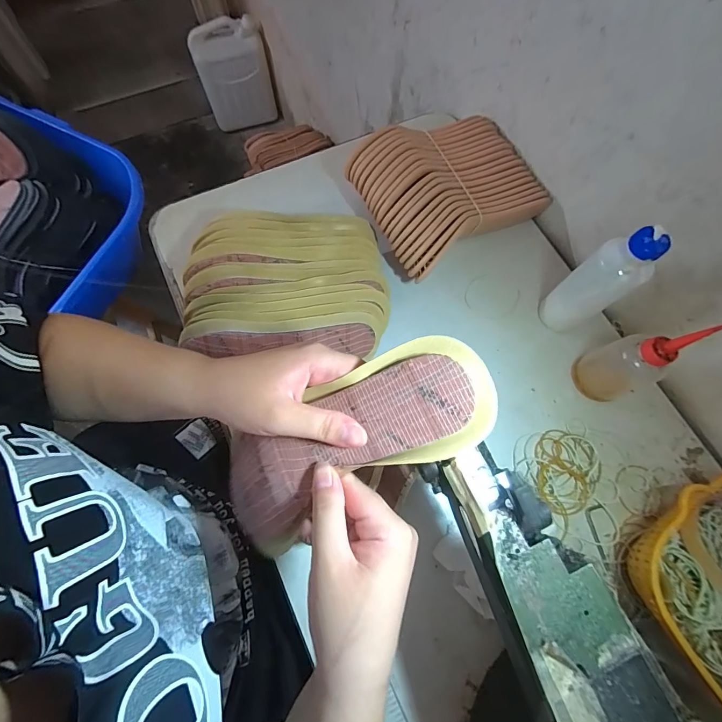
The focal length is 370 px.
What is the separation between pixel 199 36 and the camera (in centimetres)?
131.1

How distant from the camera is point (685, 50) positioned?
31.2cm

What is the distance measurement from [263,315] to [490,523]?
306 mm

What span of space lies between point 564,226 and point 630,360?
235 millimetres

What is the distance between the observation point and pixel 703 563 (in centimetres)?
34.9

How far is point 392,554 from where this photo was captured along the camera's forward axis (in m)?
0.216

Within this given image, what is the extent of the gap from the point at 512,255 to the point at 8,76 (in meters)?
1.925

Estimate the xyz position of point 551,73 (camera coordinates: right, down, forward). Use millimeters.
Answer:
(227, -343, 435)

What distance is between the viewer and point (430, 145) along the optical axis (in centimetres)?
50.7

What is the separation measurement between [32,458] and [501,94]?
0.656 m

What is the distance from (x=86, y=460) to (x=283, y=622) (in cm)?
32.1

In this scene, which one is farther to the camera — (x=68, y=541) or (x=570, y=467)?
(x=570, y=467)

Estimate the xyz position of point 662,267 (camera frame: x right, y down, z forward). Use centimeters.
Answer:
(33.9, -10.5, 41.0)

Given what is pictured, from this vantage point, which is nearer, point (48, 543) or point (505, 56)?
point (48, 543)

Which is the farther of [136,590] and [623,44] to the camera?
[623,44]

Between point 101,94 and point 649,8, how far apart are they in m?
1.890

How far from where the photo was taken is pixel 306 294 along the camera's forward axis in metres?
0.439

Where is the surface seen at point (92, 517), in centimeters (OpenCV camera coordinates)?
(-16.6, 9.7, 22.9)

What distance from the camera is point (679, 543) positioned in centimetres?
36.0

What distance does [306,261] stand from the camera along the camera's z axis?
1.498 ft

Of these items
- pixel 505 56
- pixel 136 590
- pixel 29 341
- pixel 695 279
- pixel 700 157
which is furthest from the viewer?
pixel 505 56

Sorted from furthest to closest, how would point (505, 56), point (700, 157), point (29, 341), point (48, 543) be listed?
point (505, 56)
point (700, 157)
point (29, 341)
point (48, 543)

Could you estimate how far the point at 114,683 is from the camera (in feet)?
0.635
